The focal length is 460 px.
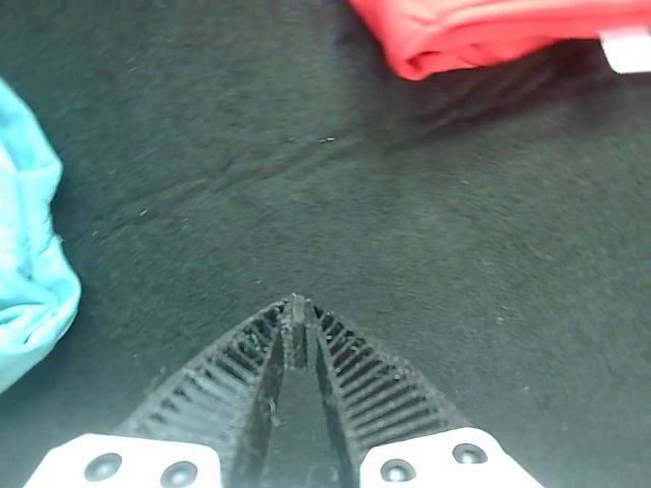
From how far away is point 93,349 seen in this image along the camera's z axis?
0.182 metres

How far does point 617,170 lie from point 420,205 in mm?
68

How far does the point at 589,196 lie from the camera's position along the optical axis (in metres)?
0.161

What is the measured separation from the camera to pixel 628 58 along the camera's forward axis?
14.3 centimetres

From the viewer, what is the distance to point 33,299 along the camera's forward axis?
0.559 ft

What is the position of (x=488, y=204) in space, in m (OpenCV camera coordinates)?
(0.060, -0.012, 0.166)

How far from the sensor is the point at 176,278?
7.03 inches

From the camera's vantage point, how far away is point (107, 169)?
18.4 centimetres

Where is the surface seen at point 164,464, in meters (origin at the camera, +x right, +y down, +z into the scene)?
(-0.024, 0.035, 0.073)

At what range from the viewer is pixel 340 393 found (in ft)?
0.308

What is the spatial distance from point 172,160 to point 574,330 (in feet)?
0.522

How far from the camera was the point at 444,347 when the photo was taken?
0.542 ft

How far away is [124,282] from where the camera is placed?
0.594 ft

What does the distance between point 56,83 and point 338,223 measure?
0.425ft

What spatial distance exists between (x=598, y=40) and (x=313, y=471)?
184 millimetres

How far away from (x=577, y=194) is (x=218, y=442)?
144mm

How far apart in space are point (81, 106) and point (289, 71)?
8.6cm

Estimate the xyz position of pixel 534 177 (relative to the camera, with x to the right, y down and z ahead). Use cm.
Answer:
(7.6, -2.2, 16.4)
